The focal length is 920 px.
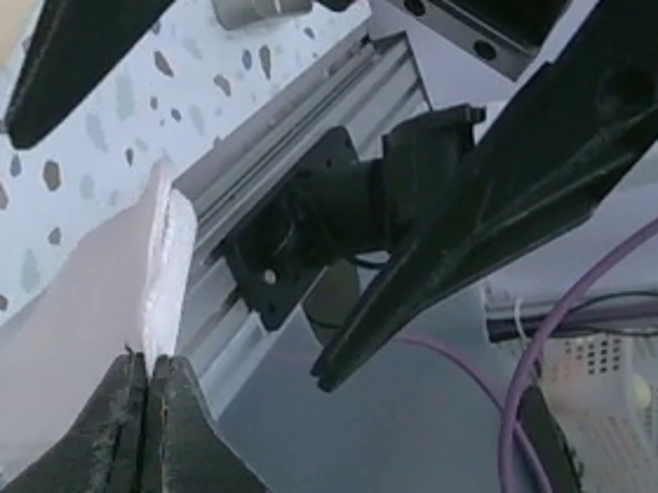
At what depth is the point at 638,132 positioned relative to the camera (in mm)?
175

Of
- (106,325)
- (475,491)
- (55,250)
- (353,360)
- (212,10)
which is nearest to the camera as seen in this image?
(106,325)

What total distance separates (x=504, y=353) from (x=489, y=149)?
0.821 metres

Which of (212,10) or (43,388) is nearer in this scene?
(43,388)

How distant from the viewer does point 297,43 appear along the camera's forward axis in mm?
697

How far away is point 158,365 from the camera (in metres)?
0.134

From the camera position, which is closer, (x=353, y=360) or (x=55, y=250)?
(x=353, y=360)

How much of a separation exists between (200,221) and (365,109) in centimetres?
26.7

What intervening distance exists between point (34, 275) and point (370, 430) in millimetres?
345

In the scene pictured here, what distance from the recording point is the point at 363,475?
26.63 inches

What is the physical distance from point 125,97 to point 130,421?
0.419 metres

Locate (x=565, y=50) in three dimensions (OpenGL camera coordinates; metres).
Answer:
(0.039, 0.033, -0.160)

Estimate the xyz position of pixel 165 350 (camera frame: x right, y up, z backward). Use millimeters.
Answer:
(-26, -17, -144)

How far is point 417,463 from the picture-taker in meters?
0.762

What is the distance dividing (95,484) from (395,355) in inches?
26.48

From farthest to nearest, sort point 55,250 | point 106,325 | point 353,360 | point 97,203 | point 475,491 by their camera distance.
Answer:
point 475,491 > point 97,203 > point 55,250 > point 353,360 > point 106,325

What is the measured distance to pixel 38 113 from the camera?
0.199 m

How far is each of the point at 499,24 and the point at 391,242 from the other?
1.259ft

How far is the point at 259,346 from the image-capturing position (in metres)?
0.579

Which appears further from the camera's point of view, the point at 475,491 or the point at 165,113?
the point at 475,491

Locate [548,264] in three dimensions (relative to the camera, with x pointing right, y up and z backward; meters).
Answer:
(0.208, -0.016, -0.920)

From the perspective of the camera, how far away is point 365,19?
2.684 ft

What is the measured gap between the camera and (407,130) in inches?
22.53
